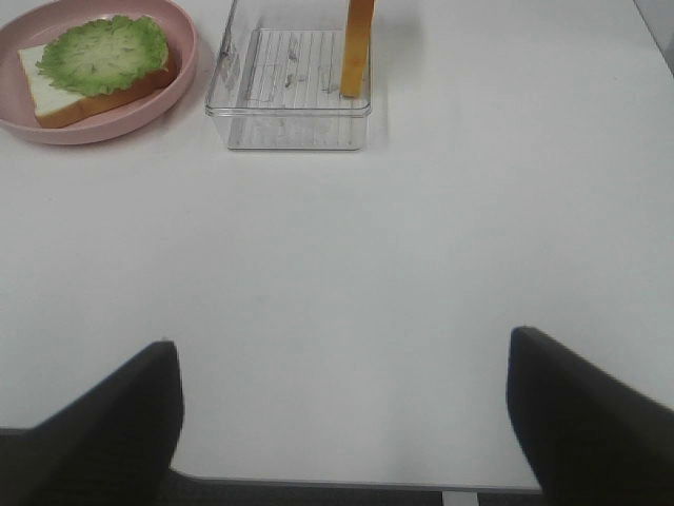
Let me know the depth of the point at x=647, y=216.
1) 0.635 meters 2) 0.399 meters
2
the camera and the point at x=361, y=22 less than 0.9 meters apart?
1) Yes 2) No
1
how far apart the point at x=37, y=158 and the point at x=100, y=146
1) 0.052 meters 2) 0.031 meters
1
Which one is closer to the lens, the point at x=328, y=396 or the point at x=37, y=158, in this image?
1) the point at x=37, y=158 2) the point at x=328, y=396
2
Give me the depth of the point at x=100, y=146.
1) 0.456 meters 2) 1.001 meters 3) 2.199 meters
1
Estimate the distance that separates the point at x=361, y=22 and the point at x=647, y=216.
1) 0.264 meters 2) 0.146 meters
1
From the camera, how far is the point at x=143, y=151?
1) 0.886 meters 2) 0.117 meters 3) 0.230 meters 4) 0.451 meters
4
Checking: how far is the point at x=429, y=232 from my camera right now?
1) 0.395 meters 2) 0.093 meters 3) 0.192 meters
1
